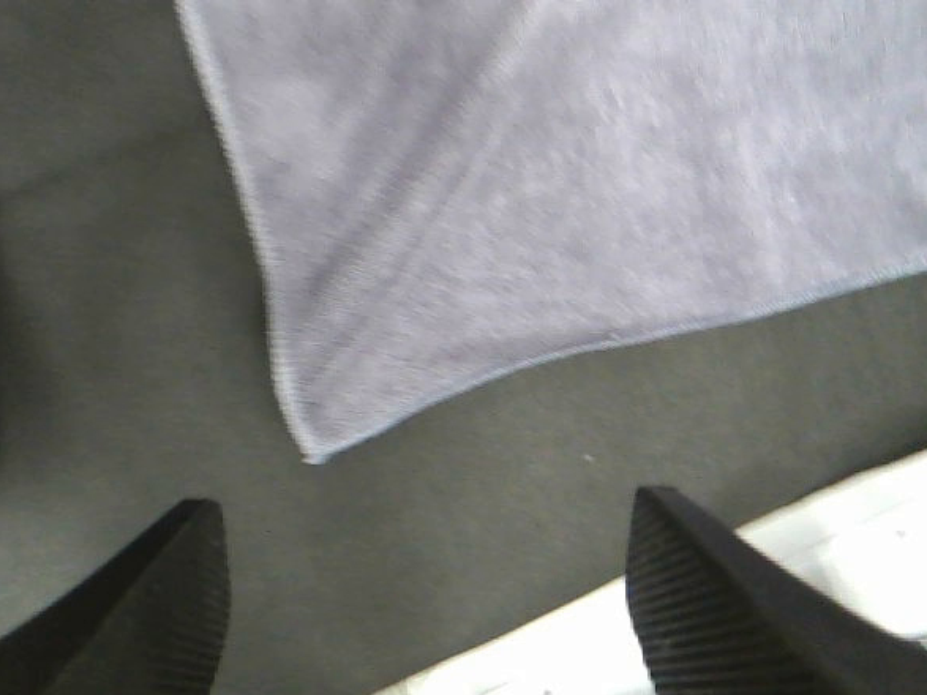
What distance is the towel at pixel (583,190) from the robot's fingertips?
22.5 centimeters.
